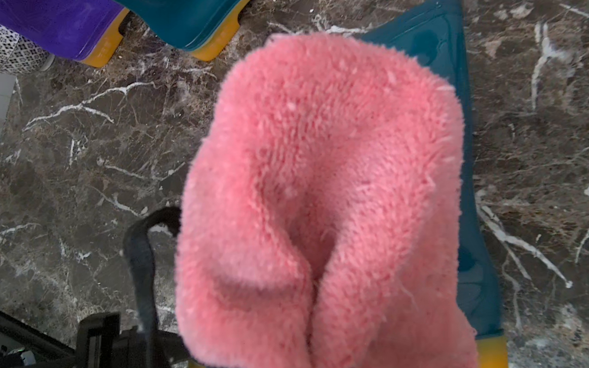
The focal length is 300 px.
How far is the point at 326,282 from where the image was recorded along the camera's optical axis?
75 millimetres

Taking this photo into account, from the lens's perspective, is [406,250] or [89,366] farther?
[89,366]

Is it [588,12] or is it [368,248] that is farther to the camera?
[588,12]

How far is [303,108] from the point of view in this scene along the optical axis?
7.2 centimetres

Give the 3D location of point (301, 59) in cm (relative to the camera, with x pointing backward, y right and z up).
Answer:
(-7.1, 0.2, 2.8)

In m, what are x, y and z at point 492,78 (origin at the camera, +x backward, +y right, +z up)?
(-0.245, 0.171, 0.084)

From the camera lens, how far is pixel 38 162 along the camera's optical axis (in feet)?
1.68

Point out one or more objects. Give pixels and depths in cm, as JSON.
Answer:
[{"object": "fluffy pink cloth", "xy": [323, 188], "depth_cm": 7.8}]

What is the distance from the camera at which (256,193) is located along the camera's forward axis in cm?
7.2

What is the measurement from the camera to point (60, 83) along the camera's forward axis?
52.1 centimetres

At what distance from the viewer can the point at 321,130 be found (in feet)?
0.24

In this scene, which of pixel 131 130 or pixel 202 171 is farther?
pixel 131 130

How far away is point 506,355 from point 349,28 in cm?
29.8

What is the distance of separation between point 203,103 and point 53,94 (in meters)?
0.33

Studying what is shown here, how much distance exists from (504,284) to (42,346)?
0.56m

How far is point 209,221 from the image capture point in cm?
7.5

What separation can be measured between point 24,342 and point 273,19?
21.07 inches

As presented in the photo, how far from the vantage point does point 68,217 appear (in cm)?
45.8
